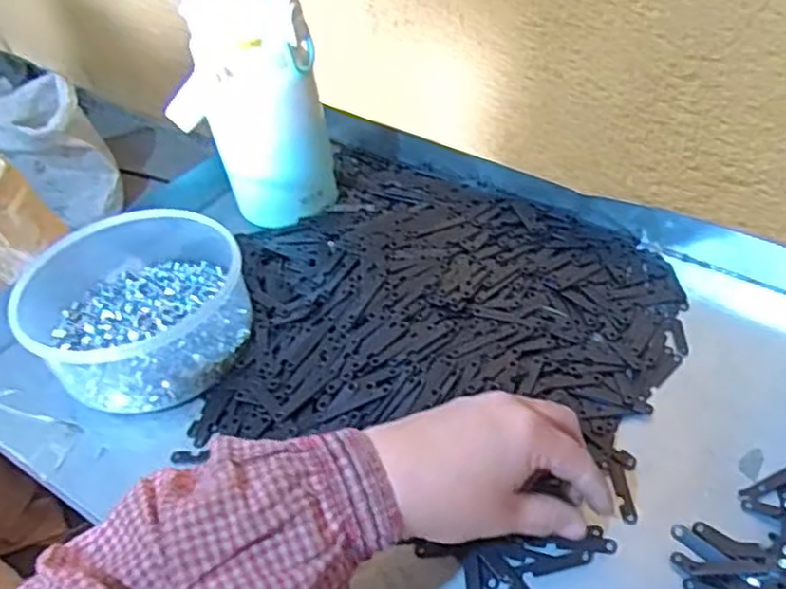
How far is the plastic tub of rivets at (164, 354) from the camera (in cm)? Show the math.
Edges: (7, 314), (252, 314)
Physical size ≈ 17.7 cm
Size in pixels = 252 - 7 = 245 px
Focal length ≈ 710 px
Distance from the camera = focal length × physical size / size in pixels = 710 × 17.7 / 245 = 51.3 cm
